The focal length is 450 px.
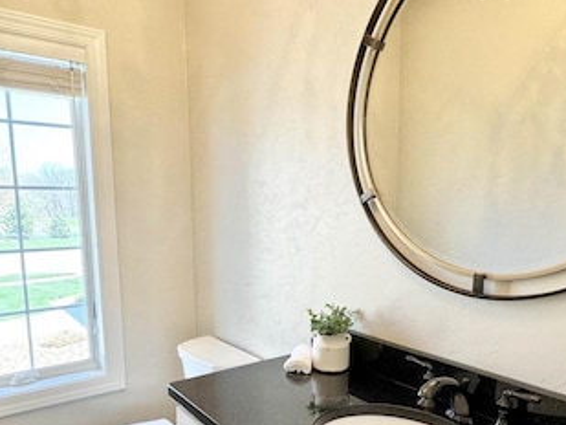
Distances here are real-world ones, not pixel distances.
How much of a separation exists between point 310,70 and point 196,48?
32.8 inches

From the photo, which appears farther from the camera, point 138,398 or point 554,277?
point 138,398

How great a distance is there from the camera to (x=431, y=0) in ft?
3.99

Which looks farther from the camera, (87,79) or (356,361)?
(87,79)

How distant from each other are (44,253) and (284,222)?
3.48ft

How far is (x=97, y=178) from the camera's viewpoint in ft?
6.58

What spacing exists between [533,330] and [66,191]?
1.84 meters

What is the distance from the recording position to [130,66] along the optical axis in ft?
6.94

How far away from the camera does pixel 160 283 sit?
216cm

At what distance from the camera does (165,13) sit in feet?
7.26

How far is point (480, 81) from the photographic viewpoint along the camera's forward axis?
111 cm

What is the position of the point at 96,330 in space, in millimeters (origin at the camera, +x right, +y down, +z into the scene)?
(-857, 560, 2025)

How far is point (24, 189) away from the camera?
1898 millimetres

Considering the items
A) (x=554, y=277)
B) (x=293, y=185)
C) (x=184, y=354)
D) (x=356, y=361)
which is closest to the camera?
(x=554, y=277)

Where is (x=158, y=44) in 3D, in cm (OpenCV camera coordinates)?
(-56, -73, 219)

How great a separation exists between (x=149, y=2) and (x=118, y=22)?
0.59ft

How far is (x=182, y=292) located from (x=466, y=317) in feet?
4.93

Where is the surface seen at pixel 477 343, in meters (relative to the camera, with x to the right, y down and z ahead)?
(0.48, 0.33, 1.06)

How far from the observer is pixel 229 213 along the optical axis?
2.00m

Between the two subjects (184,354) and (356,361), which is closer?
(356,361)

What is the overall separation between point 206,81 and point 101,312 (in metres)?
1.14

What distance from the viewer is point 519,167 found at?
1.02 metres

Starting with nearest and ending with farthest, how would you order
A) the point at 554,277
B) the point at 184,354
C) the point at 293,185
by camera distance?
the point at 554,277
the point at 293,185
the point at 184,354
